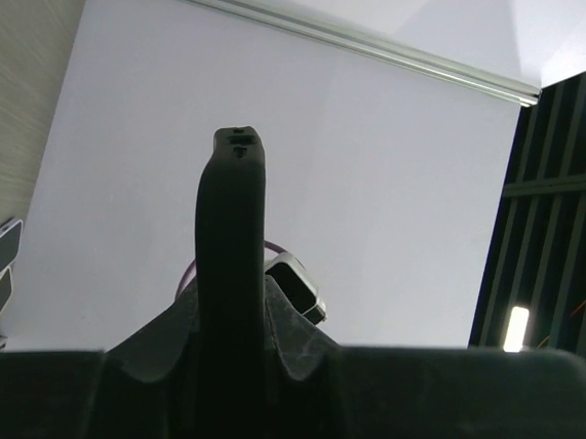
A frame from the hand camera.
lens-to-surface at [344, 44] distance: 91 centimeters.
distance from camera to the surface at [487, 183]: 101 centimeters.
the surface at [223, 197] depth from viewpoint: 9 centimeters.
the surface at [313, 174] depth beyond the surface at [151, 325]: 82 centimeters.
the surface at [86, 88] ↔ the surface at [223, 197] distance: 84 centimeters.
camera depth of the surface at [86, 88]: 79 centimeters.
